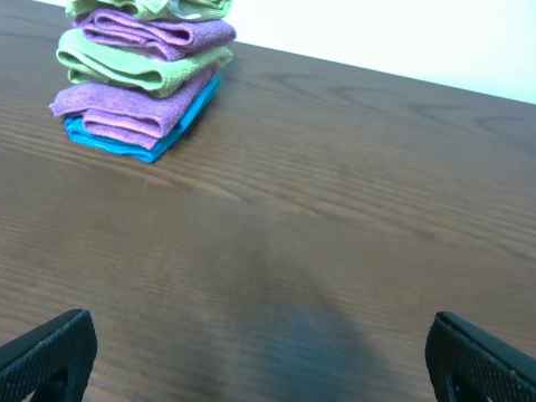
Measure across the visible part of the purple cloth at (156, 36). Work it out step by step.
Real size ≈ 13.8 cm
Edges: (82, 28), (225, 44)
Size in pixels = √((225 - 82)² + (44 - 28)²) = 144 px
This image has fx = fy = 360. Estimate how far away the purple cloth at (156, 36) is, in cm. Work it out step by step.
Distance = focal length · real size / size in pixels = 360 · 13.8 / 144 = 34.5 cm
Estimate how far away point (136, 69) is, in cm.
31.8
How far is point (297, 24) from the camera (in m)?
0.57
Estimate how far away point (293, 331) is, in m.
0.24
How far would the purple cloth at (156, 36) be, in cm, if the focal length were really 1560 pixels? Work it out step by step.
Distance = focal length · real size / size in pixels = 1560 · 13.8 / 144 = 149.5 cm
